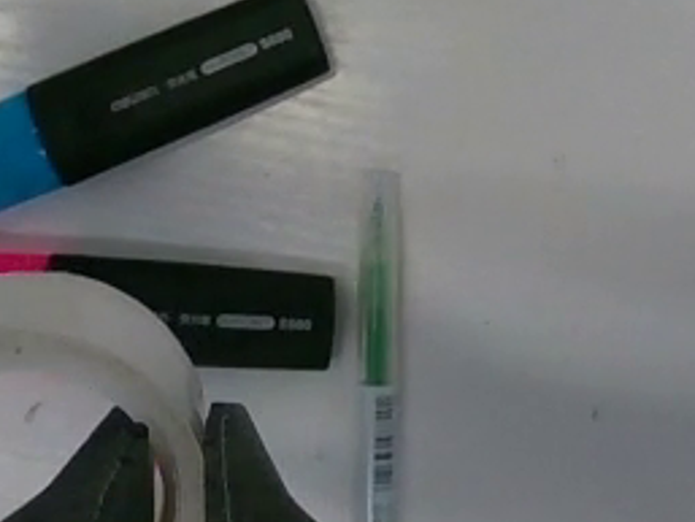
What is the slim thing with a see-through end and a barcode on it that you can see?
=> A green pen.
What is the depth value of the blue highlighter at column 131, row 101?
=> 256 mm
What distance separates point column 128, row 193 from the camera?
=> 272 mm
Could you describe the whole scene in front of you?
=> I'm looking at a pale, smooth surface with two black-and-coloured highlighters, one blue and one pink, on the left. A slim green pen with a clear cap lies to the right of them. A round white object with a thick rim is at the lower left, partly hidden by my dark gripper fingers.
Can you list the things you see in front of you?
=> Two highlighters, a green pen and a round white object.
Give me the range from the camera to the pink highlighter at column 239, row 312.
=> 260 mm
